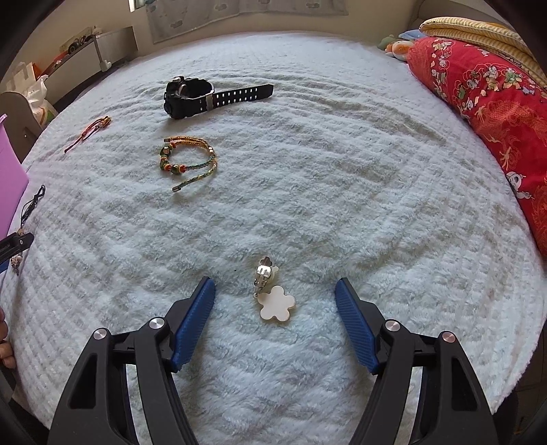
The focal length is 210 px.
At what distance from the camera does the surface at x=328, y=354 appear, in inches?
I'd say 3.6 inches.

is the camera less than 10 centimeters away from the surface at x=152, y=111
no

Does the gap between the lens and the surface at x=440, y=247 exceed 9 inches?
no

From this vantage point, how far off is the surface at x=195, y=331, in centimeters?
Its depth is about 8.2 centimeters.

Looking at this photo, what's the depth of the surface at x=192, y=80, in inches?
The depth is 8.1 inches.

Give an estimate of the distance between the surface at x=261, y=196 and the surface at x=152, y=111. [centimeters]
About 23.8 centimeters.

